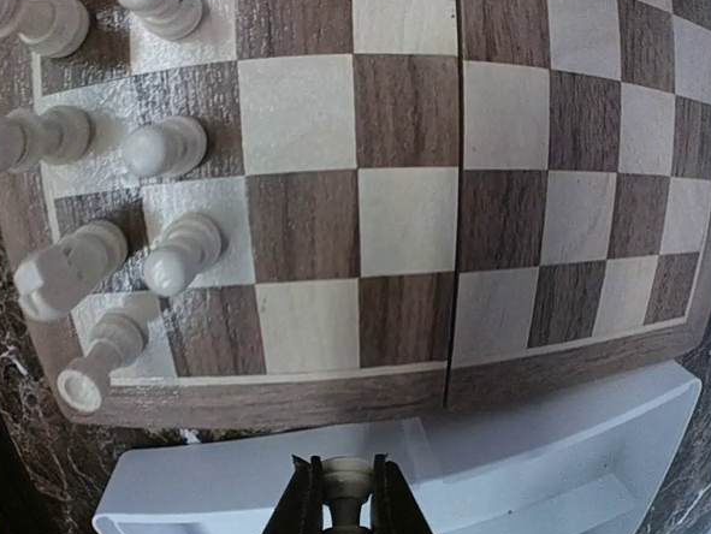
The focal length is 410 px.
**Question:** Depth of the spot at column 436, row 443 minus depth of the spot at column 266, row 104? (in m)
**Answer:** In this image, the spot at column 436, row 443 is behind the spot at column 266, row 104 by roughly 0.047m.

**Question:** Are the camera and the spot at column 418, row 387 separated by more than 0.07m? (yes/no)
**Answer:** yes

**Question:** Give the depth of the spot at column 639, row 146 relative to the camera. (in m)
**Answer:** The depth of the spot at column 639, row 146 is 0.114m.

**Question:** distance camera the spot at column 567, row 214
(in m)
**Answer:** In this image, the depth of the spot at column 567, row 214 is roughly 0.118m.

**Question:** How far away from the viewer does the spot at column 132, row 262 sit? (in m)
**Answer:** The estimated depth of the spot at column 132, row 262 from the camera is 0.107m.

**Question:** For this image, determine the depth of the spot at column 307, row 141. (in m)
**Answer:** The estimated depth of the spot at column 307, row 141 from the camera is 0.102m.

